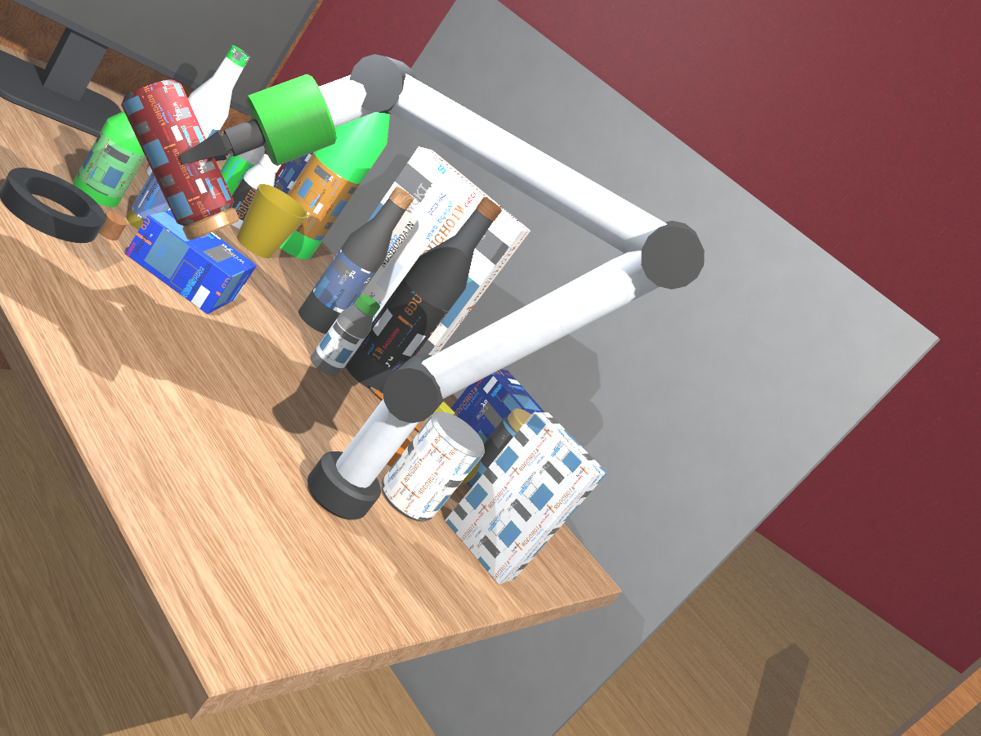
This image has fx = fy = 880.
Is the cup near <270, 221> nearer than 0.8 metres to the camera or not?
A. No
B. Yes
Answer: A. No
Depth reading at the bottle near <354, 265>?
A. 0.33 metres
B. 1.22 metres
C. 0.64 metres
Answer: B. 1.22 metres
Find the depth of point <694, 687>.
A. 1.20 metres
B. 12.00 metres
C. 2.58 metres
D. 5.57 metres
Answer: C. 2.58 metres
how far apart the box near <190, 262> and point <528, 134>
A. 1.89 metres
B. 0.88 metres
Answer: B. 0.88 metres
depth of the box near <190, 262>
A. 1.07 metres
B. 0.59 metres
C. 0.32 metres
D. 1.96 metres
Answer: A. 1.07 metres
